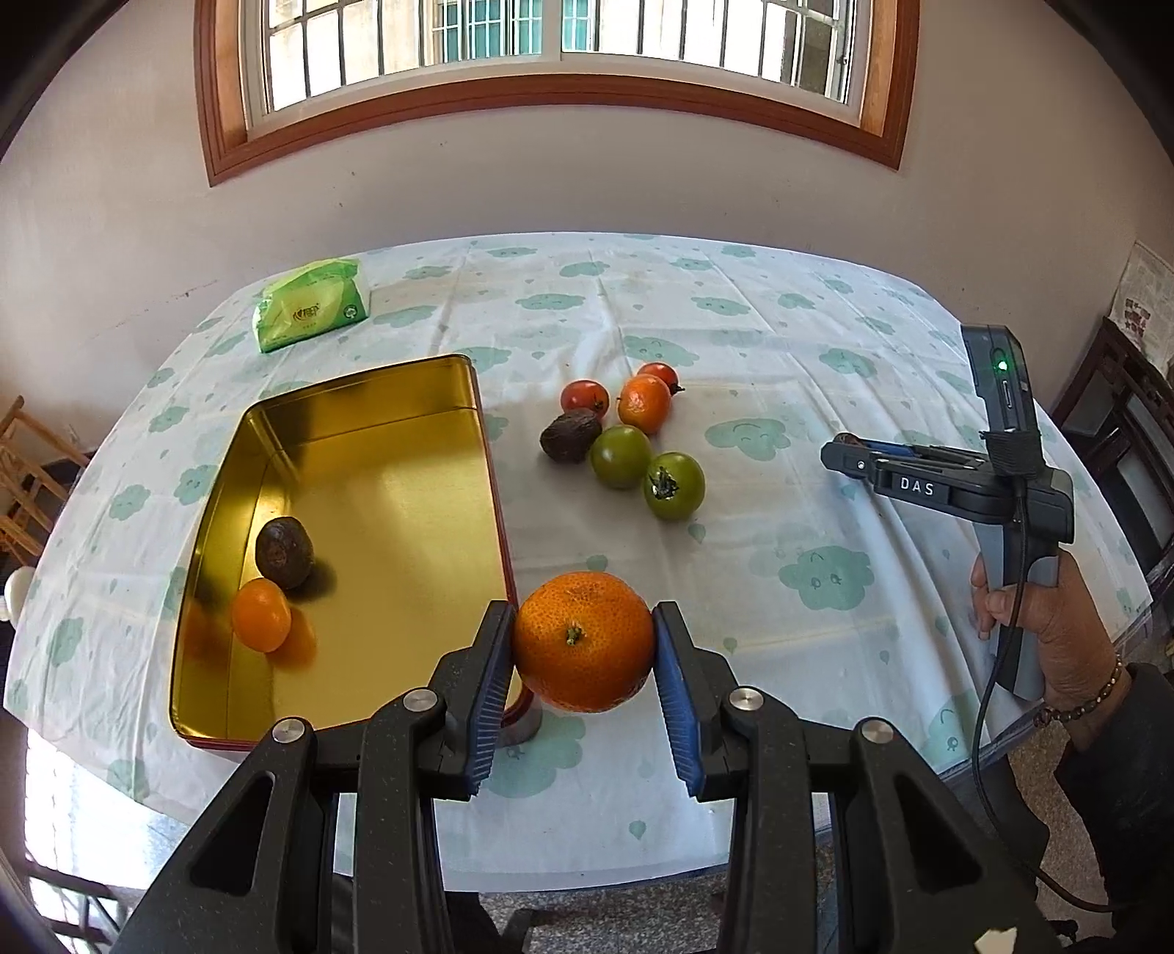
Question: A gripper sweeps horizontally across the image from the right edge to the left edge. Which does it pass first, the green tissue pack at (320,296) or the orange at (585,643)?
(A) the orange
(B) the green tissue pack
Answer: A

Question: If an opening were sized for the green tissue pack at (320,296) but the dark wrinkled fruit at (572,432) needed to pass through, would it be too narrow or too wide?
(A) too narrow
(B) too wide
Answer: B

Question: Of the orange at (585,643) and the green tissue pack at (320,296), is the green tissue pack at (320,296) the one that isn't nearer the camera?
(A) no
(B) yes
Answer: B

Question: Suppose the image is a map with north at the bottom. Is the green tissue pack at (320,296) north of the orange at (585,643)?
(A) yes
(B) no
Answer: B

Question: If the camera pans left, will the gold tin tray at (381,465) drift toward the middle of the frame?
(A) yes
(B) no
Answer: A

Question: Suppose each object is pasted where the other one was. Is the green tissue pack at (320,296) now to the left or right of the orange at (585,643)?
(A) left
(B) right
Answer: B

